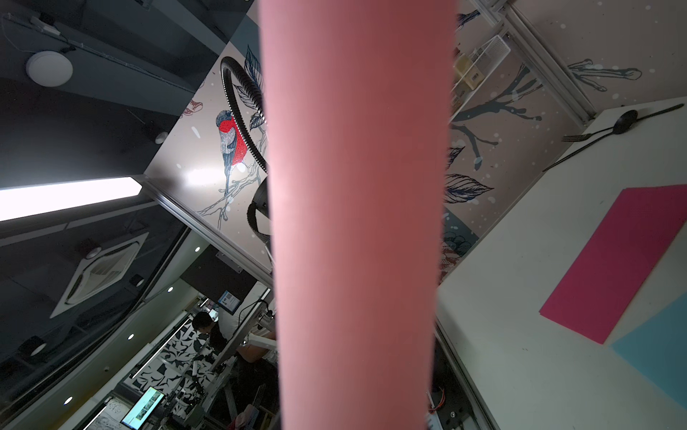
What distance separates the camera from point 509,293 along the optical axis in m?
0.56

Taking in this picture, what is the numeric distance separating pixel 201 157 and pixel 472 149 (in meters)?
0.87

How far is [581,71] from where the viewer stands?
0.67 meters

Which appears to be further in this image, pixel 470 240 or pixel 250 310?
pixel 250 310

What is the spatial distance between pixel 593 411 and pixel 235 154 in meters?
0.93

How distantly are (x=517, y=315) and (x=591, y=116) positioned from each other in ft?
2.08

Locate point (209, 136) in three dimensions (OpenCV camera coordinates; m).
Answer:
(-0.430, -0.223, 0.764)

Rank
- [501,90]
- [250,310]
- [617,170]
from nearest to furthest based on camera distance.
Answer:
1. [617,170]
2. [501,90]
3. [250,310]

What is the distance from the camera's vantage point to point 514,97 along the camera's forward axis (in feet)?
2.43

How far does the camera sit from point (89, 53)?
6.035ft

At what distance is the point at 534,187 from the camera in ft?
2.30

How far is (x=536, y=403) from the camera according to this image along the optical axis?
1.287 ft

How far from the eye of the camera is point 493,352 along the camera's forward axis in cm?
49.9

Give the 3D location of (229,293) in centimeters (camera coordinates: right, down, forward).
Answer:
(-44.4, 29.1, 93.1)

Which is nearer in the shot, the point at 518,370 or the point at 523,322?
the point at 518,370

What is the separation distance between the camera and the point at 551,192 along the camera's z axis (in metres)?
0.64

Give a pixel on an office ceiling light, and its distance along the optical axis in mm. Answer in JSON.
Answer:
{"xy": [67, 197], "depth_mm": 520}

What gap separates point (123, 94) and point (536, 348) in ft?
10.83
